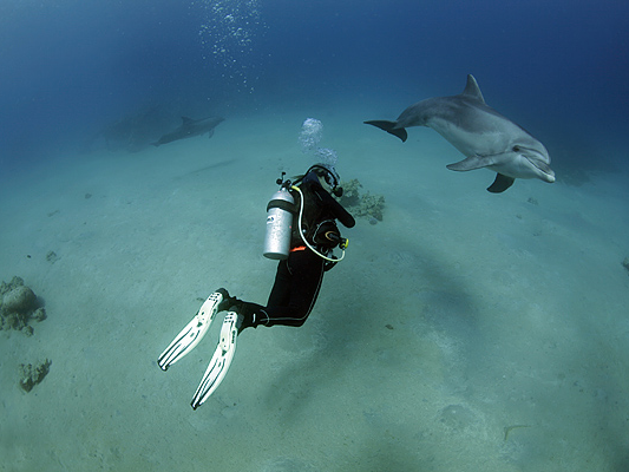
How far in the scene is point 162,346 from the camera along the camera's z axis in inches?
193

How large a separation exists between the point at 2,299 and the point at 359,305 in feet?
24.8

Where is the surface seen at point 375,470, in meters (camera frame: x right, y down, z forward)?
(0.70, 2.65, 3.17)

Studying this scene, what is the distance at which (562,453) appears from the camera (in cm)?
344

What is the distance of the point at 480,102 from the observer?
526 centimetres

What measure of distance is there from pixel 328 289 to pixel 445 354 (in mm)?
2185

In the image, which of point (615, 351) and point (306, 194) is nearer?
point (306, 194)

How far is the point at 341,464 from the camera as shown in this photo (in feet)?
10.6

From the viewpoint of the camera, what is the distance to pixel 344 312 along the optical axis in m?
4.86

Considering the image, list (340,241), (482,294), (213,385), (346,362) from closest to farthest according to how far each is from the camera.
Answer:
(213,385)
(340,241)
(346,362)
(482,294)

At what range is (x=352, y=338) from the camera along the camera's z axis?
4.47 metres

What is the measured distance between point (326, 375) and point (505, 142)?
174 inches

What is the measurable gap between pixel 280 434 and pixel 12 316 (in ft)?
21.2

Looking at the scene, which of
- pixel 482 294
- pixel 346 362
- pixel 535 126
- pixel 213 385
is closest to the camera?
pixel 213 385

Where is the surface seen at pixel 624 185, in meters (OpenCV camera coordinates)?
(19.00, -3.05, 16.38)

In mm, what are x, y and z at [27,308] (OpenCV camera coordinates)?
(-6071, 1550, 6348)

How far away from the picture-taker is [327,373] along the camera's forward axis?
4.07 m

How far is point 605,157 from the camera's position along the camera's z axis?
69.6 feet

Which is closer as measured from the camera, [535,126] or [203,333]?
[203,333]

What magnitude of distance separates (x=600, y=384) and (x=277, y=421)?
5.01 metres

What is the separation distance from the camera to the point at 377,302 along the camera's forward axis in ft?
16.5

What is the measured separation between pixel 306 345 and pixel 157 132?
25328 millimetres

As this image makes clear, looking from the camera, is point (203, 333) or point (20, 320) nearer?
point (203, 333)
